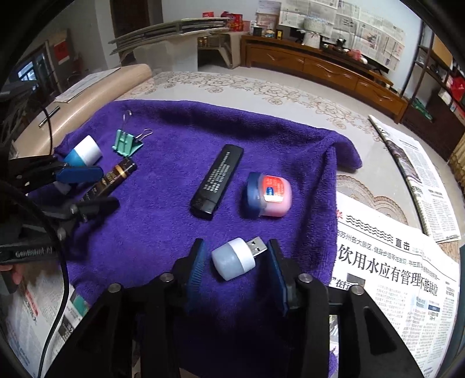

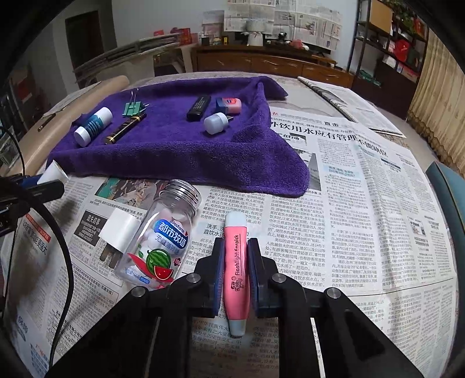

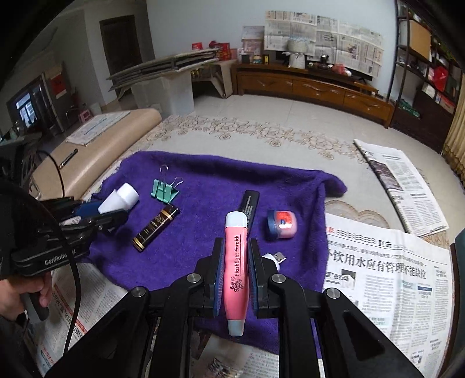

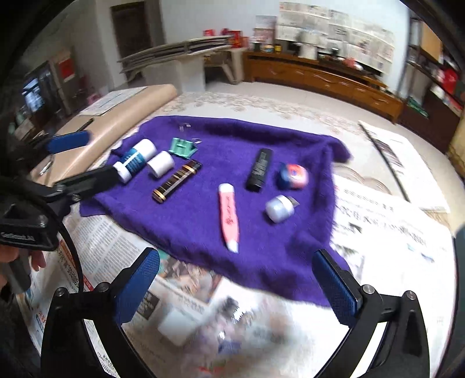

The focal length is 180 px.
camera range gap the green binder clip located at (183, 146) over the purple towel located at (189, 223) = 0.068 meters
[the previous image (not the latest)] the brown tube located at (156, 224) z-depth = 0.216 meters
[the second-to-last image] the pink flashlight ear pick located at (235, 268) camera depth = 0.103 meters
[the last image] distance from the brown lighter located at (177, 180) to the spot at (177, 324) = 0.173 meters
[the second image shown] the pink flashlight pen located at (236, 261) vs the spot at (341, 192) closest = The pink flashlight pen located at (236, 261)
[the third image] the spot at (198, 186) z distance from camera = 0.270 meters
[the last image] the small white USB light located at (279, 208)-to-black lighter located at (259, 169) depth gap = 0.047 meters
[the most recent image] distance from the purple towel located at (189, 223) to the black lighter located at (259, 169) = 0.112 meters
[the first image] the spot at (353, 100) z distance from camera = 1.262 meters
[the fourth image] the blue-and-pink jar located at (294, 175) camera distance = 0.211 meters
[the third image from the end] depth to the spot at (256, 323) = 0.095 meters
